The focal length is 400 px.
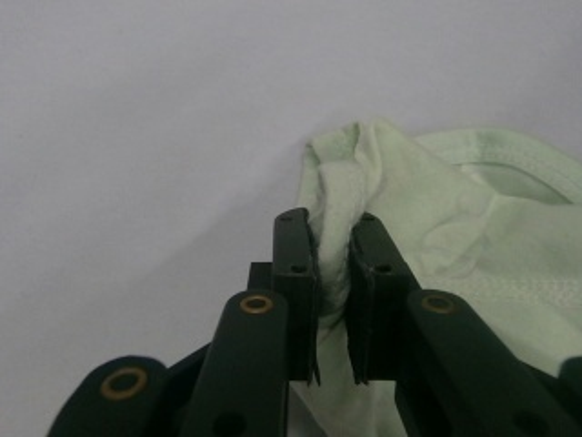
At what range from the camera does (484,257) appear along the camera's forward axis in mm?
89

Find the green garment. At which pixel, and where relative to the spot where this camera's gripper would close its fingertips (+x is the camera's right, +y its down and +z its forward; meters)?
(406, 210), offset (0.019, -0.009, -0.022)

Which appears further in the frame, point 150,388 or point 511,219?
point 511,219

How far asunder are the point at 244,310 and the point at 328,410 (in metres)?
0.03

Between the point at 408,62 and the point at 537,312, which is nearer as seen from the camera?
the point at 537,312

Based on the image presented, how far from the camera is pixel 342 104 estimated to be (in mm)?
140

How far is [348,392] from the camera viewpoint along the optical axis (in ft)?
0.26

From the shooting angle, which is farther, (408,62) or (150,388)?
(408,62)

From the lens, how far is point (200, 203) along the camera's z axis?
12.1 centimetres

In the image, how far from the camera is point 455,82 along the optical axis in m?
0.15

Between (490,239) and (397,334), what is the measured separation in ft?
0.12

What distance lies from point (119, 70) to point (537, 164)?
13.3cm

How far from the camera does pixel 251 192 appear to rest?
124 millimetres

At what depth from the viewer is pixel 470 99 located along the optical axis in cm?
14.6

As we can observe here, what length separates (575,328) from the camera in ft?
0.28

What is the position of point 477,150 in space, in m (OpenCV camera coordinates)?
(0.047, -0.017, 0.099)

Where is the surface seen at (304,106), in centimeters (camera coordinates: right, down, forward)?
(0.5, -3.9, 13.8)

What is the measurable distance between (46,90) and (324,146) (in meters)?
0.10
